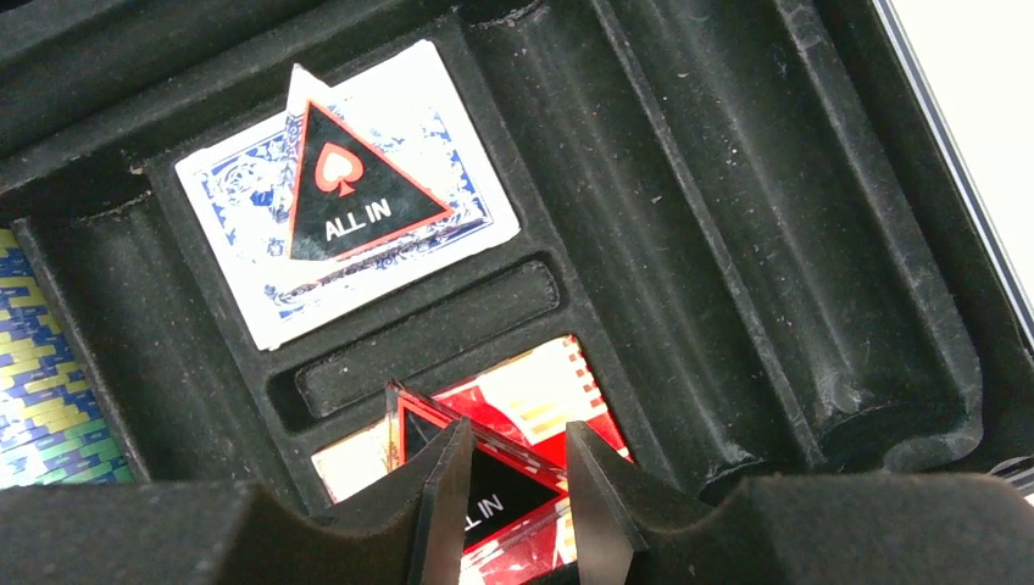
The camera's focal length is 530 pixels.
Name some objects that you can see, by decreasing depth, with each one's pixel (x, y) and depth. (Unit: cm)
1. black plastic tray: [763, 252], 18.2 cm
2. red playing card deck: [520, 527], 16.2 cm
3. blue playing card deck: [373, 183], 15.8 cm

